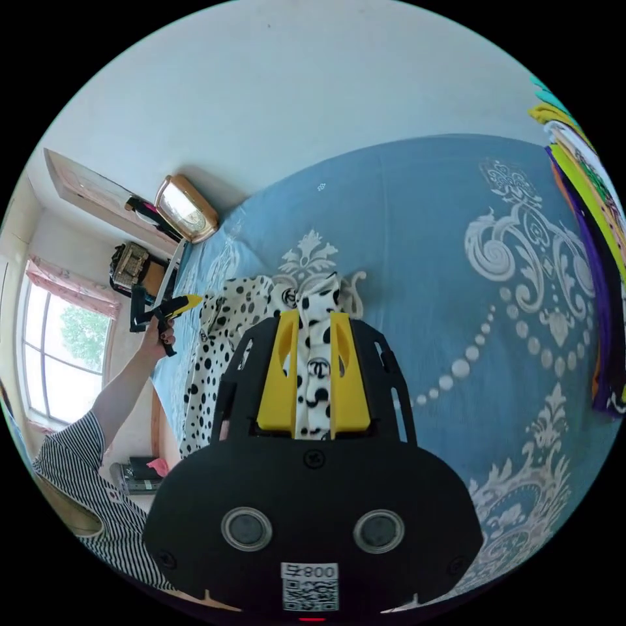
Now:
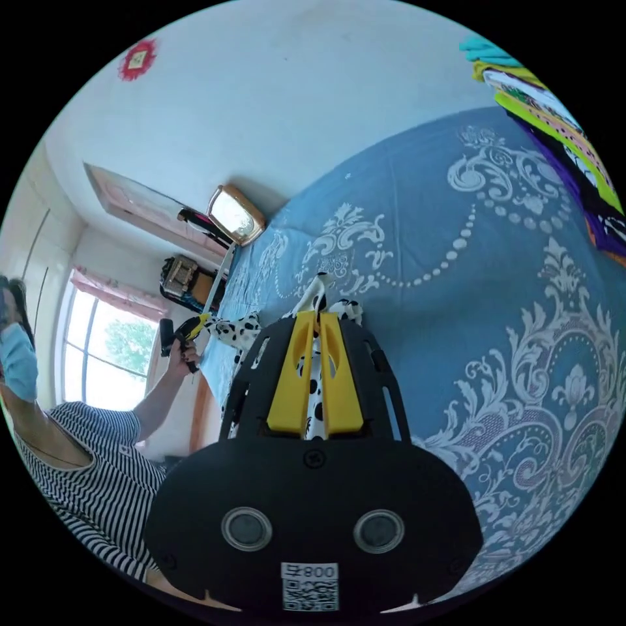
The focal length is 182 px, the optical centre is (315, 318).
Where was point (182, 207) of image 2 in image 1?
[130, 194]
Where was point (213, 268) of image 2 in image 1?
[165, 257]
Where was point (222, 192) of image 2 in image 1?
[170, 184]
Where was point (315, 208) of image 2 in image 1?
[275, 224]
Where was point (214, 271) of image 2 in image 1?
[167, 260]
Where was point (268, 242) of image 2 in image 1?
[219, 251]
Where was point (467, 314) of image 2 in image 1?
[441, 456]
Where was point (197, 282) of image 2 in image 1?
[148, 272]
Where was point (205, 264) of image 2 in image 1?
[157, 252]
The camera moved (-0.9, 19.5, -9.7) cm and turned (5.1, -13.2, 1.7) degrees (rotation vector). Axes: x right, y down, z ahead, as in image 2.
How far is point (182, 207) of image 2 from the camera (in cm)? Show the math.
Same point in image 1: (130, 194)
Lens distortion: too large to triangulate
Depth ≈ 124.0 cm
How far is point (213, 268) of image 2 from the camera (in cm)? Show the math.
Same point in image 1: (165, 257)
Lens distortion: too large to triangulate
Depth ≈ 275.1 cm
